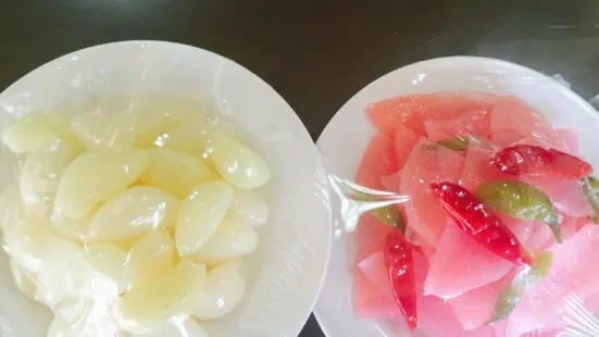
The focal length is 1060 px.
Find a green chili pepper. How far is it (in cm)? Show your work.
Position in the image: (521, 202)
Opposite edges: (481, 185), (559, 220)
Apparent size = √((559 - 481)² + (220 - 185)²) = 85 px
True size ≈ 3.2 cm
Distance from the camera = focal length · true size / apparent size = 1060 · 3.2 / 85 = 39.9 cm
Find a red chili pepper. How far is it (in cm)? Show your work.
Position in the image: (479, 222)
Opposite edges: (433, 183), (531, 264)
Apparent size = √((531 - 433)² + (264 - 183)²) = 127 px
True size ≈ 4.7 cm
Distance from the camera = focal length · true size / apparent size = 1060 · 4.7 / 127 = 39.2 cm
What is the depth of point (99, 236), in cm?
38.2
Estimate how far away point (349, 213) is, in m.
0.424
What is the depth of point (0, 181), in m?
0.406
